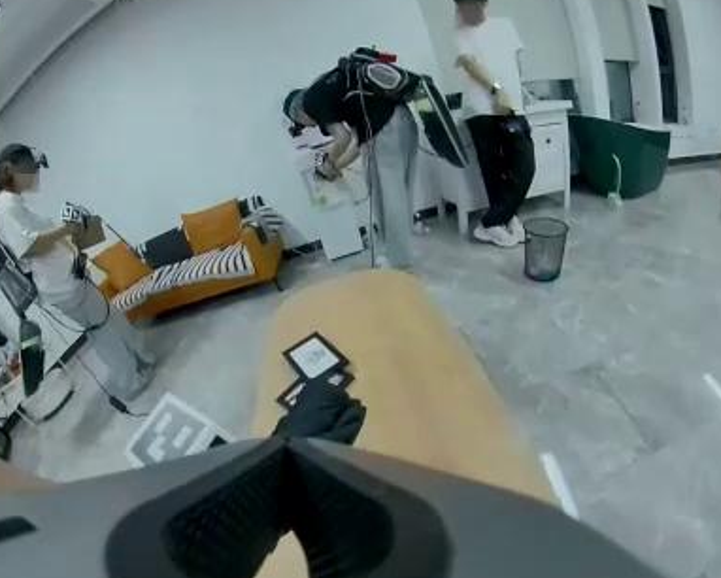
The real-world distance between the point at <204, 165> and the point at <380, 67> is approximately 1.53 metres.
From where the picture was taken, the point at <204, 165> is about 1.91 metres away.
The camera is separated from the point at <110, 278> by 1.94 metres.
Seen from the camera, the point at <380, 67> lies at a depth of 1.09 metres.
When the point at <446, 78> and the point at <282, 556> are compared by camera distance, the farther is the point at <446, 78>.
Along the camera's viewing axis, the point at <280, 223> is 2.10 metres out.
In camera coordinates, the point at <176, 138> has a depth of 1.77 metres.
